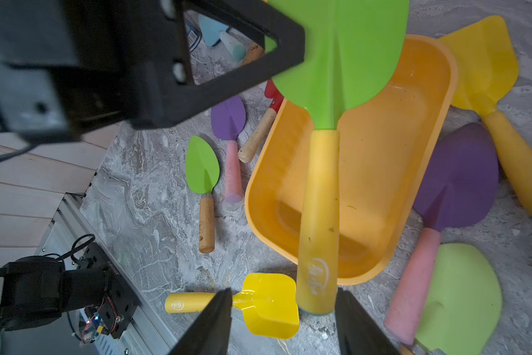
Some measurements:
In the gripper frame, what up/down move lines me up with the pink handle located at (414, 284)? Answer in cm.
8.2 down
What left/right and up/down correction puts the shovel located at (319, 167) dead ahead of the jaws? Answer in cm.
1.9 to the right, 4.1 up
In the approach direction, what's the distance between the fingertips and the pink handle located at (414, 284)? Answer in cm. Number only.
7.6
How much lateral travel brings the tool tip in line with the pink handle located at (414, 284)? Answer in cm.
12.3 to the right
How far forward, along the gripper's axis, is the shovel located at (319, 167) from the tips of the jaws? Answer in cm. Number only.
5.0
